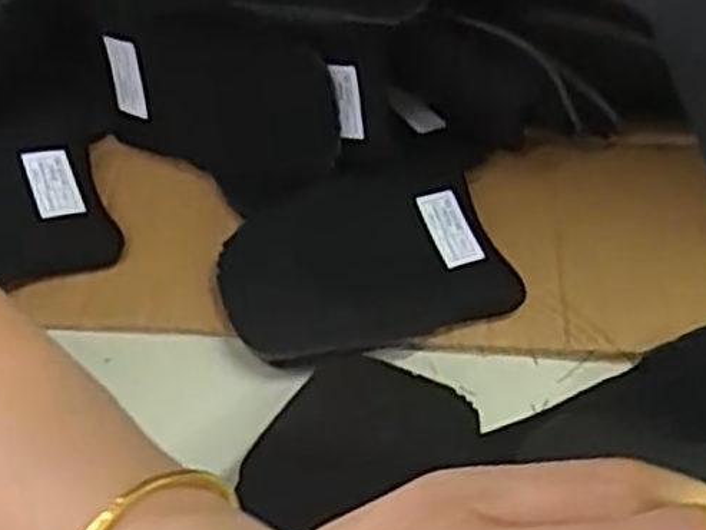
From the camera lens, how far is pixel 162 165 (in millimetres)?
520

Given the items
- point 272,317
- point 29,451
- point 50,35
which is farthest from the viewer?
point 50,35

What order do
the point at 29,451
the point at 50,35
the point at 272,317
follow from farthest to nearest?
the point at 50,35, the point at 272,317, the point at 29,451

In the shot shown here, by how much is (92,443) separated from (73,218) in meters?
0.23

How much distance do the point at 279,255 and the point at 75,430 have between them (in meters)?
0.20

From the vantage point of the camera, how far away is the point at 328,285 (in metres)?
0.45

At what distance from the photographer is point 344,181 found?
1.553ft

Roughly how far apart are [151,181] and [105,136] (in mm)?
43

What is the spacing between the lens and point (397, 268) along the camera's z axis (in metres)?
0.45

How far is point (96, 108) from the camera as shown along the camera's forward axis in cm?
52.2

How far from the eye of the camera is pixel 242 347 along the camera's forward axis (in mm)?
464

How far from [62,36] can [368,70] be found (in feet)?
0.49

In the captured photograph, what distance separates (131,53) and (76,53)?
29mm

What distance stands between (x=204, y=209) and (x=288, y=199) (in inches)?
2.09

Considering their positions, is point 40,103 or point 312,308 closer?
point 312,308

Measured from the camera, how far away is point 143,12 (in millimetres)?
470

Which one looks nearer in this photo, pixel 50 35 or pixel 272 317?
pixel 272 317

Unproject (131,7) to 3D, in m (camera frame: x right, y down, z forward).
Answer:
(-0.103, -0.120, 0.468)

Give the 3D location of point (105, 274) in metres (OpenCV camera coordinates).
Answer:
(-0.119, 0.005, 0.480)

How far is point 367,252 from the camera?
456 millimetres

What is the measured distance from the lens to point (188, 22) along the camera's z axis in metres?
0.47

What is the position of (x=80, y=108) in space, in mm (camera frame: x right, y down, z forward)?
(-141, -81, 520)
